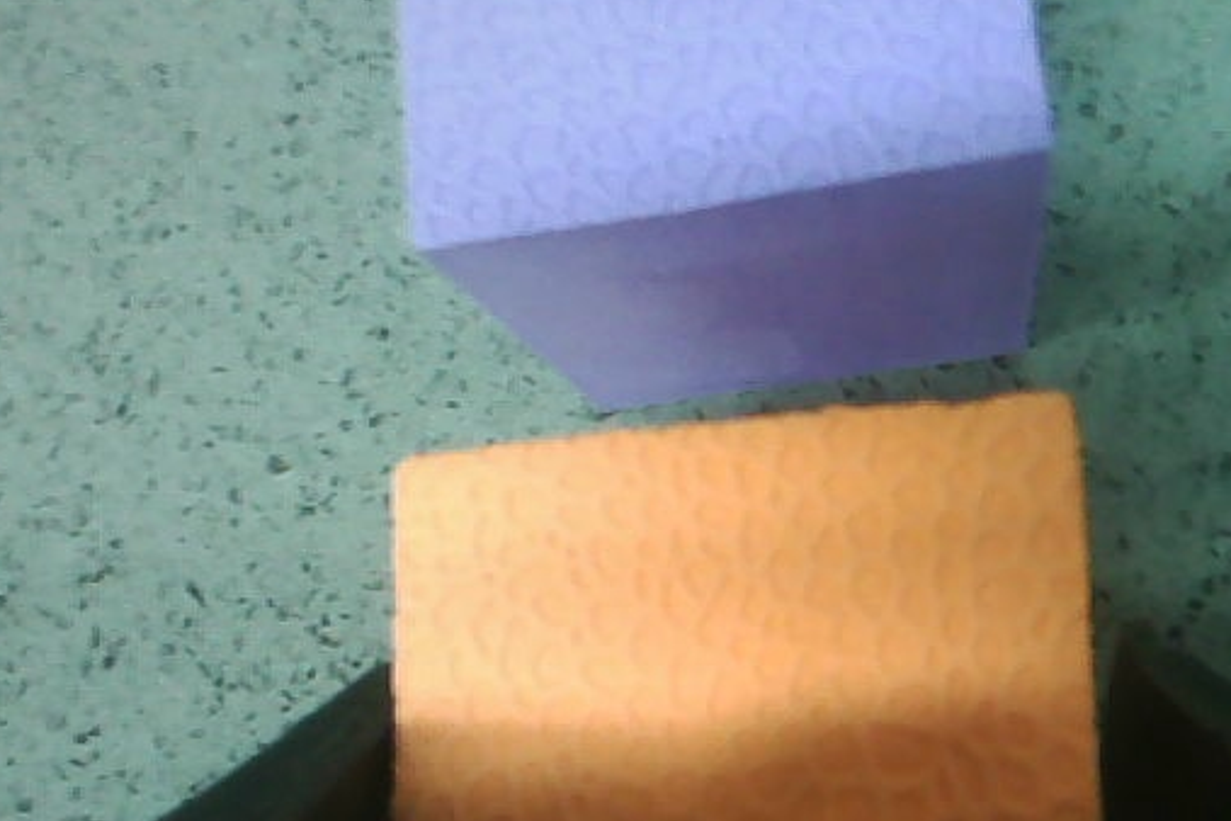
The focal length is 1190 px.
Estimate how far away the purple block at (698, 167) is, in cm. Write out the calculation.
Physical size ≈ 6.0 cm
Edge pixels: (409, 167), (1045, 167)
Size in the image = 1045 - 409 = 636 px
Distance from the camera = focal length · physical size / size in the image = 1190 · 6.0 / 636 = 11.2 cm
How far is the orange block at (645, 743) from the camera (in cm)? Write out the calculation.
Physical size ≈ 5.3 cm
Edge pixels: (399, 743), (1093, 743)
Size in the image = 1093 - 399 = 694 px
Distance from the camera = focal length · physical size / size in the image = 1190 · 5.3 / 694 = 9.1 cm
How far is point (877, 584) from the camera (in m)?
0.092
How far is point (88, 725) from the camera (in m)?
0.172
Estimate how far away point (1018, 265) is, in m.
0.130
